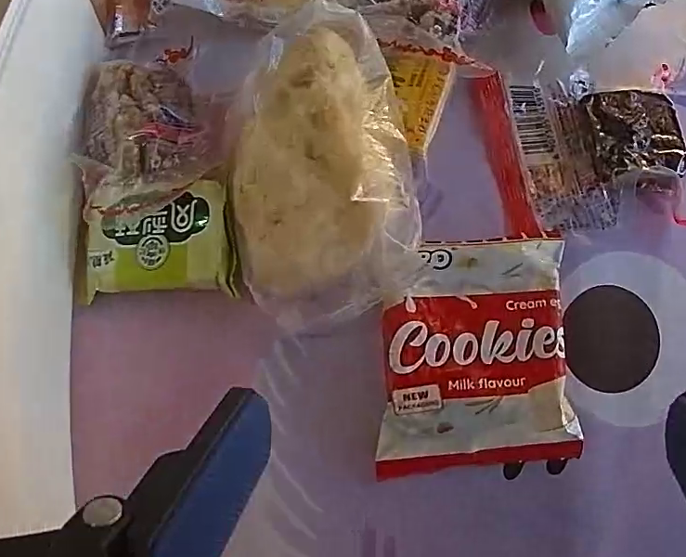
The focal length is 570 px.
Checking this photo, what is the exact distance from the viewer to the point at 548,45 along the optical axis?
22.7 cm

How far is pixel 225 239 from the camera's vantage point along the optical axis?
0.647 ft

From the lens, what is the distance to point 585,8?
191 mm

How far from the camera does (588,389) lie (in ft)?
0.613

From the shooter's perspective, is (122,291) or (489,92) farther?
(489,92)

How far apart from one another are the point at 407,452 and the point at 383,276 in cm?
5.8

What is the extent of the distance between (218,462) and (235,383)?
107 mm

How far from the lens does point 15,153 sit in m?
0.164

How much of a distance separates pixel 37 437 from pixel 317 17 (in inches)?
6.72

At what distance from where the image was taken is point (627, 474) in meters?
0.177

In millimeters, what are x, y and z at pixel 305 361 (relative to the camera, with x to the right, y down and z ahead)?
(-13, 29, 200)

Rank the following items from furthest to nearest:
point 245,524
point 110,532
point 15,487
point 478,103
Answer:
point 478,103 > point 245,524 > point 15,487 > point 110,532

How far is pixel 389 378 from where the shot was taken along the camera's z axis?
18.1cm

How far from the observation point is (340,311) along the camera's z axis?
0.617 ft

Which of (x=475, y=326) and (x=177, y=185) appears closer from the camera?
(x=475, y=326)

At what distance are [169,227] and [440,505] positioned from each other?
134mm

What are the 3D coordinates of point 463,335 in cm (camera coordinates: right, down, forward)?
(3.9, 1.9, 18.2)

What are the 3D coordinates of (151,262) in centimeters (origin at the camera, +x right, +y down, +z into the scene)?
(-6.9, -0.5, 19.8)

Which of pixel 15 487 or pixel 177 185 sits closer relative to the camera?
pixel 15 487

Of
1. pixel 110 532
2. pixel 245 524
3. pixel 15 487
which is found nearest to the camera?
pixel 110 532

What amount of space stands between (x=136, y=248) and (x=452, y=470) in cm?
13.5

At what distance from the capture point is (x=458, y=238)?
207mm

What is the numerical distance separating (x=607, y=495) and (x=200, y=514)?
0.150m
